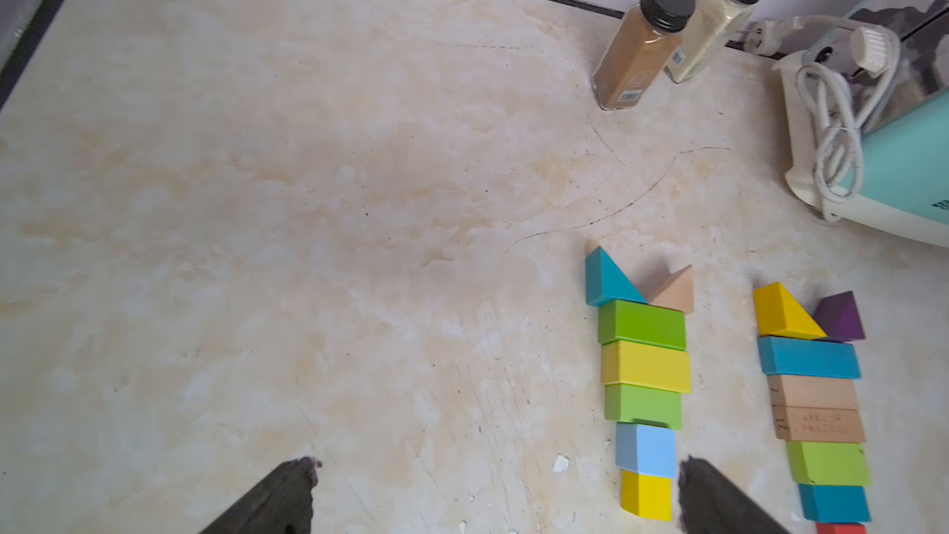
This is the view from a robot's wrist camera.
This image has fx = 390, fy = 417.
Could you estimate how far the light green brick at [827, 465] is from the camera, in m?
About 0.314 m.
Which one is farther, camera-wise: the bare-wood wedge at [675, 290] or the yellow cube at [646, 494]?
The bare-wood wedge is further.
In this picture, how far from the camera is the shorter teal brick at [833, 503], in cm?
Roughly 30.7 cm.
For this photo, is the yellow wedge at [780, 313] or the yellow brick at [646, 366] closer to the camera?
The yellow brick.
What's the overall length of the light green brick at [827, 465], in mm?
63 mm end to end.
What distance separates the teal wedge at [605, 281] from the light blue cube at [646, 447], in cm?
Around 11.5 cm.
